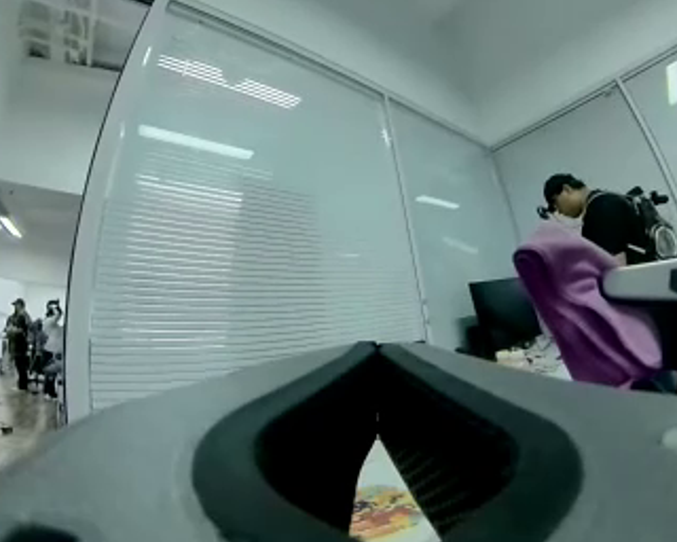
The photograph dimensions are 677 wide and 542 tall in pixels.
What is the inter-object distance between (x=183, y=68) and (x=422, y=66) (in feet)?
5.919

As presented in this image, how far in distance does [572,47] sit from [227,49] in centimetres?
246.7

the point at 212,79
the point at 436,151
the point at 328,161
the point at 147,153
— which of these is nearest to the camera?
the point at 147,153

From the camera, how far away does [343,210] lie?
4.320 ft

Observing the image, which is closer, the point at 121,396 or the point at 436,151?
the point at 121,396

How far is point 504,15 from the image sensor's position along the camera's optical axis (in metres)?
2.018

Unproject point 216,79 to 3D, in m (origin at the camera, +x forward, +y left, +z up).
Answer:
(1.070, 0.498, 0.719)

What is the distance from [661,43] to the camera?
45.55 inches

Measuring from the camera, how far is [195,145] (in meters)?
0.993

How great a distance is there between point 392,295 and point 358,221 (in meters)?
0.349

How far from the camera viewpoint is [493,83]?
2.227 meters

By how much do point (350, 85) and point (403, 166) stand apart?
21.09 inches

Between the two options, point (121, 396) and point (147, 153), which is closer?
point (121, 396)

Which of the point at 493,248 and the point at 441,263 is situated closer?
the point at 441,263

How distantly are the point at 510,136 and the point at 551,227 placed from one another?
98.22 inches

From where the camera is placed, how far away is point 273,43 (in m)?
1.223

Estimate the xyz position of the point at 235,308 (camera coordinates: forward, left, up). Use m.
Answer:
(0.986, 0.311, -0.118)

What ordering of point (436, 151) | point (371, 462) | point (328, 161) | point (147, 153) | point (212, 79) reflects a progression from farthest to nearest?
point (436, 151) > point (328, 161) > point (212, 79) > point (147, 153) > point (371, 462)

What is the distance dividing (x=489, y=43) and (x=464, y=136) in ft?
3.564

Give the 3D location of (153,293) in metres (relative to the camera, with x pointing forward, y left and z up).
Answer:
(0.853, 0.509, -0.078)

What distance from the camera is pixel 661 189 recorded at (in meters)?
1.396

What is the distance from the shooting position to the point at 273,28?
1.252 metres

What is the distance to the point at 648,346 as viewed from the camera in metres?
0.177
